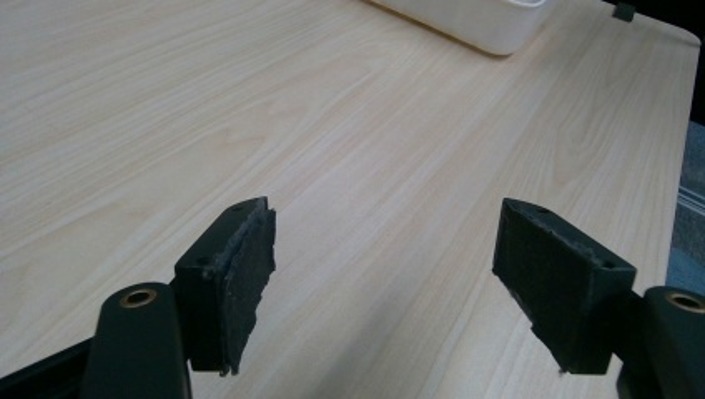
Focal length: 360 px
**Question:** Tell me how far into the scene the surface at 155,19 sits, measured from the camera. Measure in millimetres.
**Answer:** Roughly 301 mm.

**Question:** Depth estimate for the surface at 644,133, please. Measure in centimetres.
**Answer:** Roughly 27.9 cm.

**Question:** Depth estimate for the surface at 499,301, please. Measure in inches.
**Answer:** Roughly 7.1 in.

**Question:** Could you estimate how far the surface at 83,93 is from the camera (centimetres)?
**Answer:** Roughly 23.6 cm.

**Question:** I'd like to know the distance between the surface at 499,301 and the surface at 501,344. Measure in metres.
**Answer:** Roughly 0.022 m.

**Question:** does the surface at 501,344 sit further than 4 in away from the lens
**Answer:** Yes.

